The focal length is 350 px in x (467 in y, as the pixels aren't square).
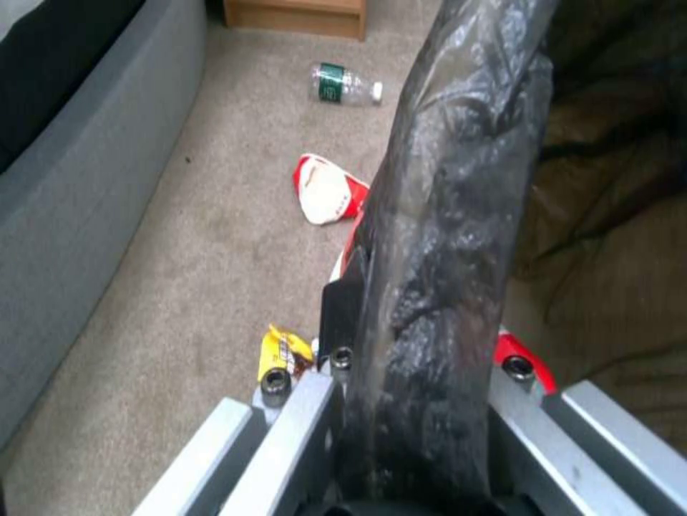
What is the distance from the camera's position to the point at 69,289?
485mm

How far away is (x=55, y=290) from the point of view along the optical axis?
1.508 feet

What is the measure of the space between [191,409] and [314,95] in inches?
23.95

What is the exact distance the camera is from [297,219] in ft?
2.246

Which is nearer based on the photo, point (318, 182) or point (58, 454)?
point (58, 454)

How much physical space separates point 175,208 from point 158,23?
9.86 inches

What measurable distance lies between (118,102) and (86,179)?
0.110 m

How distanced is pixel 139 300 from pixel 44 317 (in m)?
0.137

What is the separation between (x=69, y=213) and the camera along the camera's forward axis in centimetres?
46.4

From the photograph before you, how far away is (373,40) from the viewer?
1015 millimetres

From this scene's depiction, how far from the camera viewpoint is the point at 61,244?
458mm

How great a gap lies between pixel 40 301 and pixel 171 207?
27.0 cm

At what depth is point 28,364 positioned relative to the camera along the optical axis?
1.442ft

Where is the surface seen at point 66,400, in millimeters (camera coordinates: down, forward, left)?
(145, 495, 396)

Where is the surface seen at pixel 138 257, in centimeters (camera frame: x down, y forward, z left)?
(-1.0, 61.6, 36.3)

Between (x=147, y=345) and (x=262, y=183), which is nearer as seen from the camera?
(x=147, y=345)

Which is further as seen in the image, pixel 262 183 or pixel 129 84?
pixel 262 183

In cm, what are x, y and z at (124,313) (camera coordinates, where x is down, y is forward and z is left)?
(5.9, 56.6, 35.6)

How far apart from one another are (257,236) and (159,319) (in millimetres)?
195

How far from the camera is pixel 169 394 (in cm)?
51.3

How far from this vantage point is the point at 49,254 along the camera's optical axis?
1.451 ft
